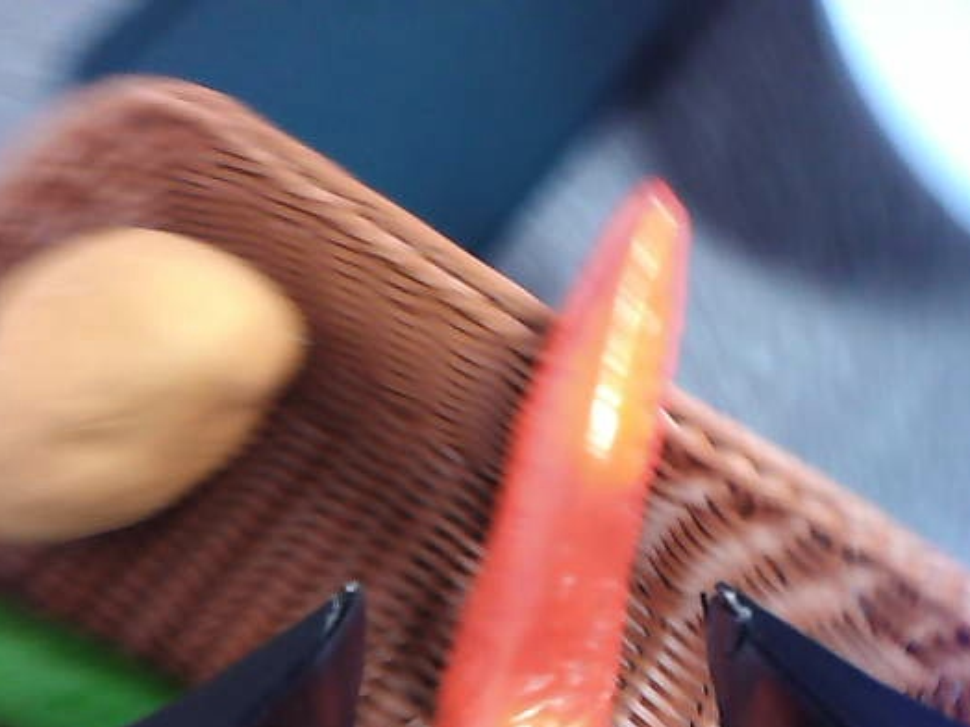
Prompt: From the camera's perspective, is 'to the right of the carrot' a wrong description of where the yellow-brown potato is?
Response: Yes

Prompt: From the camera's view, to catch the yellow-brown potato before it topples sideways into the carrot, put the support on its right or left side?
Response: Right

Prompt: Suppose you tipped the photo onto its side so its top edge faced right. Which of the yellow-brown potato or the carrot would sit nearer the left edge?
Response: The carrot

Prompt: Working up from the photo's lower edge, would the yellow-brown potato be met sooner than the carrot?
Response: No

